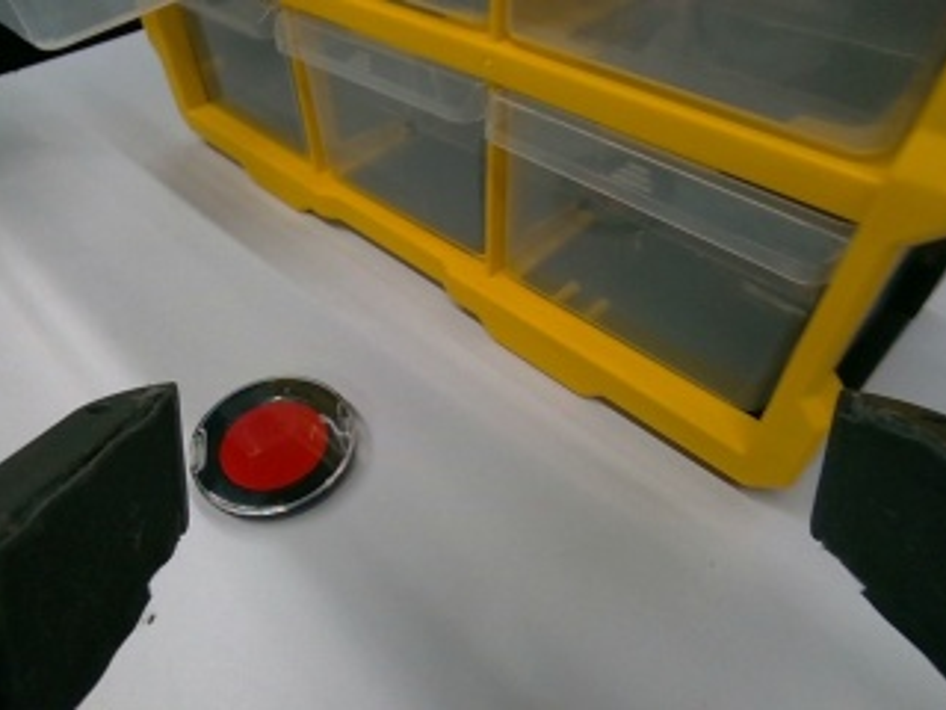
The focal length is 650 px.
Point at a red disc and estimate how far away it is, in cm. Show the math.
Location: (270, 451)
Edge pixels: (227, 469), (324, 420)
Span in pixels = √((324 − 227)² + (469 − 420)²) = 109 px
Actual span ≈ 4.0 cm
Distance from the camera = focal length × actual span ÷ span in pixels = 650 × 4.0 ÷ 109 = 23.9 cm
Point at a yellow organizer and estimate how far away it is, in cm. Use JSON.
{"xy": [666, 202], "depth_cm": 18.4}
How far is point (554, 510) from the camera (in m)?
0.22
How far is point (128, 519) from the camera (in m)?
0.07
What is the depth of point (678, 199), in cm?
18.1
